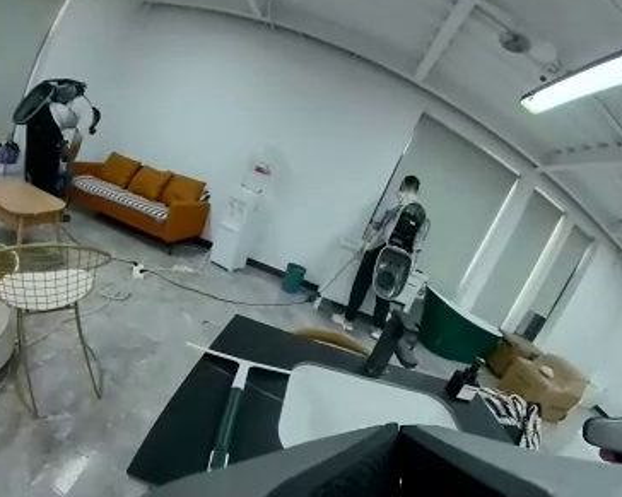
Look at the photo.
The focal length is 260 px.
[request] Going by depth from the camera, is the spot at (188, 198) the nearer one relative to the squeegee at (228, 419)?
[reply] No.
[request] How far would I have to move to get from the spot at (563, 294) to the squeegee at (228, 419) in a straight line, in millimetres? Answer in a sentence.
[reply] A string stretched from the spot at (563, 294) to the squeegee at (228, 419) would measure 4679 millimetres.
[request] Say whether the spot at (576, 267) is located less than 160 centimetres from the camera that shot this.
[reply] No.
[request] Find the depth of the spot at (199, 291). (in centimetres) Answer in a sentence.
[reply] The distance between the lens and the spot at (199, 291) is 217.5 centimetres.
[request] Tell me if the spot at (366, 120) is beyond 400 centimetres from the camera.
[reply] No.
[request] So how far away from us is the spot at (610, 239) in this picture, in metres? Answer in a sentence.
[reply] The spot at (610, 239) lies at roughly 2.329 metres from the camera.
